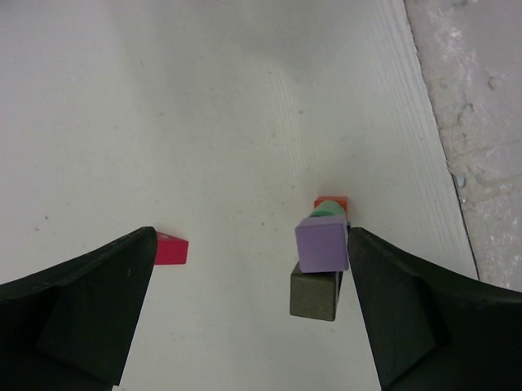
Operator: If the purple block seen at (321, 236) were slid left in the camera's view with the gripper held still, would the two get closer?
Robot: yes
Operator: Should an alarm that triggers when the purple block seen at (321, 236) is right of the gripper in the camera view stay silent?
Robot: no
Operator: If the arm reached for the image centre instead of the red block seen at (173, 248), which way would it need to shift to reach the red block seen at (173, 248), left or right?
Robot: left
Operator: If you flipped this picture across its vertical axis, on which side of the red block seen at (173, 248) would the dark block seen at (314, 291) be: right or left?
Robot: left
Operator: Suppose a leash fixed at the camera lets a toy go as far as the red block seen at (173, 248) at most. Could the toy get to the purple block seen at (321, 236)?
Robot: yes
